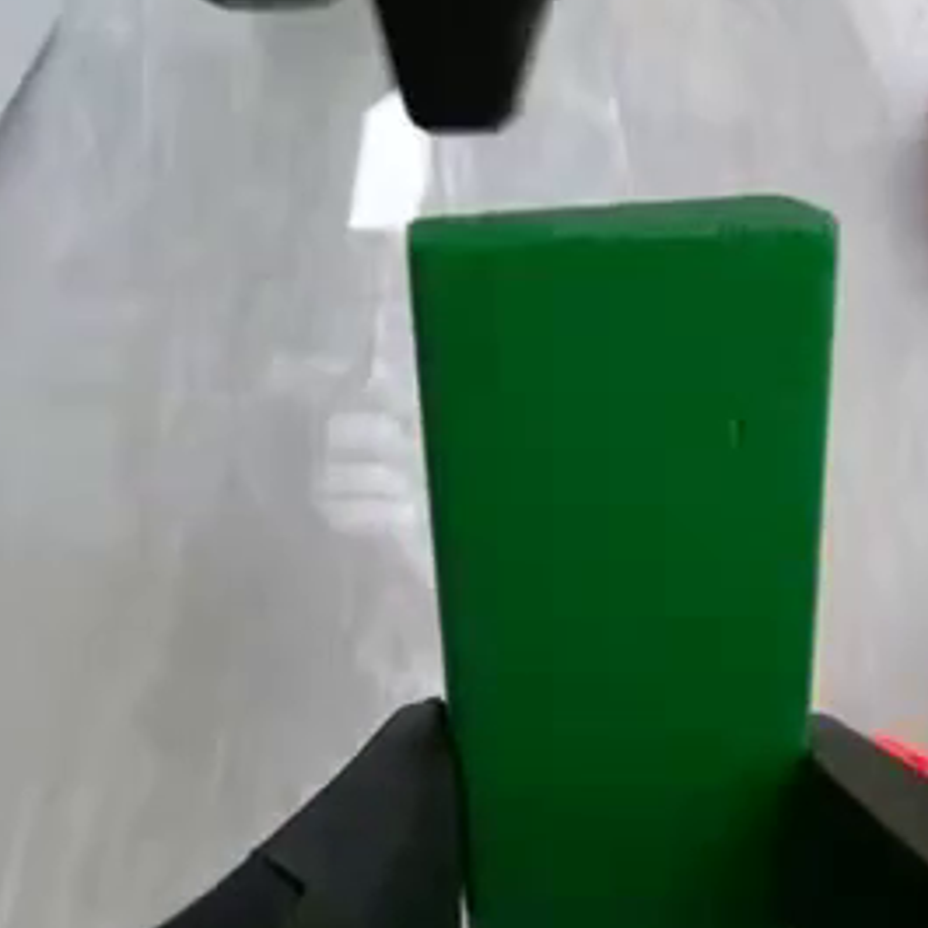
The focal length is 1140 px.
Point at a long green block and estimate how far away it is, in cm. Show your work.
Position in the image: (621, 611)
Opposite edges: (449, 694), (809, 669)
Size in the image = sqrt((809 - 449)^2 + (694 - 669)^2) = 361 px
Real size: about 2.9 cm
Distance = focal length * real size / size in the image = 1140 * 2.9 / 361 = 9.2 cm
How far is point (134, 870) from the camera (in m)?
0.21
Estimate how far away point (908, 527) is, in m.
0.29
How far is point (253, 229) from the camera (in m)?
0.29
